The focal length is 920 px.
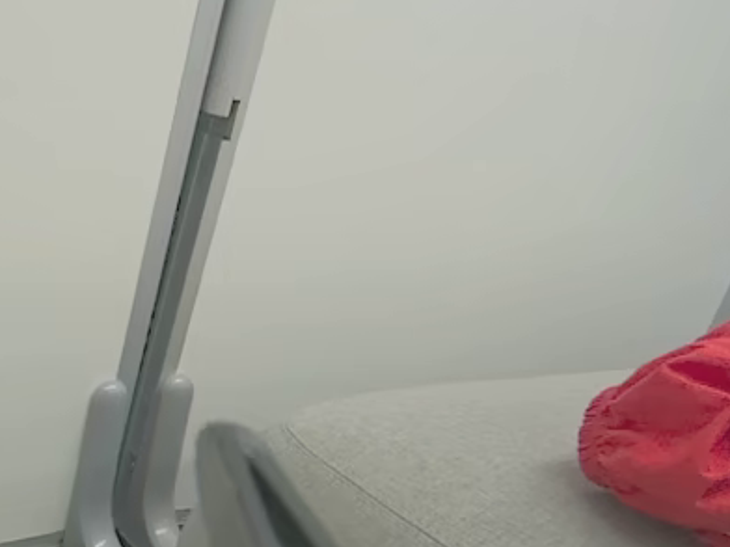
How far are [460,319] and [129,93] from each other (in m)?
0.56

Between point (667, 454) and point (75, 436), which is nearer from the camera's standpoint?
point (667, 454)

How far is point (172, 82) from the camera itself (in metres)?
0.74

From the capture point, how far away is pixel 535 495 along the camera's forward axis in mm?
538

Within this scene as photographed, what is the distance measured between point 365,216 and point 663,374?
1.606ft

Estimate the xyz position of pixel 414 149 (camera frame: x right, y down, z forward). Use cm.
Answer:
(4.2, -12.1, 97.8)

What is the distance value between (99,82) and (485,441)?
0.38 metres

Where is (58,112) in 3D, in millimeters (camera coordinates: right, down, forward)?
(-222, -125, 667)

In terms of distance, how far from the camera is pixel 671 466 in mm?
489

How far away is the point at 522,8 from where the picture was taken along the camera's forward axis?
3.296 feet

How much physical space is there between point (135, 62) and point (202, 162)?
0.393 ft

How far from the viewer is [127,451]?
85.2 cm

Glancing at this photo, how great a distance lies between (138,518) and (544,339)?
63.5 cm

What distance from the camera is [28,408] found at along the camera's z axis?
740 millimetres

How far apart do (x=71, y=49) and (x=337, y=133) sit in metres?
0.30

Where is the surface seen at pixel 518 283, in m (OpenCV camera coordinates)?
(0.173, 0.015, 1.209)

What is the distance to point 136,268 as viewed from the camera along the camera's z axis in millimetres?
779

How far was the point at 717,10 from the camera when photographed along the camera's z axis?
1254mm

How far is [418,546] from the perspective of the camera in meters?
0.50
